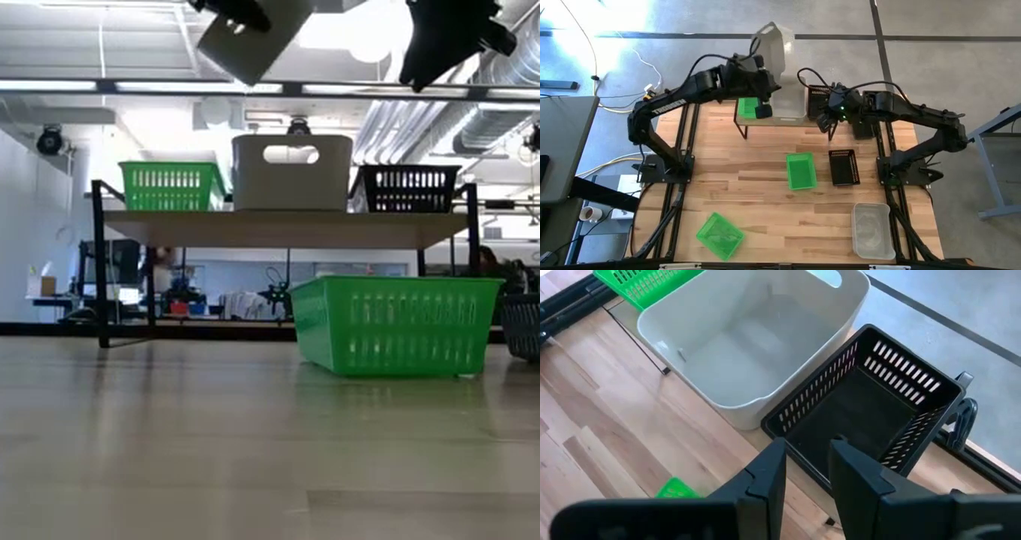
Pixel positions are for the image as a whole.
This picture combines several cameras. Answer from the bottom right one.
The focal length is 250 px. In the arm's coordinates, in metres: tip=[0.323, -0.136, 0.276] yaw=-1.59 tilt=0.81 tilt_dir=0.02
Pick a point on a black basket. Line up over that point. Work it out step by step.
Black basket: at (870, 401)
Spot straight below the gripper: (799, 489)
Gap right in the image ≈ 0.077 m
Gap up in the image ≈ 0.089 m
Image right, in the arm's axes = (cos(yaw), sin(yaw)) = (cos(-1.59), sin(-1.59)) = (-0.019, -1.000)
Image up, in the arm's axes = (-sin(yaw), cos(yaw)) = (1.000, -0.019)
Move = gap right * image right + gap up * image up = 0.077 * (-0.019, -1.000) + 0.089 * (1.000, -0.019) = (0.088, -0.079) m
Target = tip + move = (0.323, -0.136) + (0.088, -0.079) = (0.411, -0.215) m
Distance to move = sqrt(0.088^2 + (-0.079)^2) = 0.118 m
Lined up before moving (within 0.02 m)? 0.118 >= 0.02, so no
